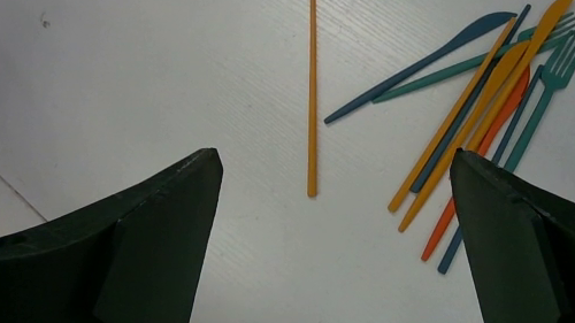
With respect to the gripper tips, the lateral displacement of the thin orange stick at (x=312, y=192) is 18 millimetres to the left.
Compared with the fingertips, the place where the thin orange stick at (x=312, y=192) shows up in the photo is lower.
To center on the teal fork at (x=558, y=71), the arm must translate right.
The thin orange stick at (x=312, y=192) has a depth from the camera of 376 millimetres.
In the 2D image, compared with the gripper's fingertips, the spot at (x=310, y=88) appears higher.
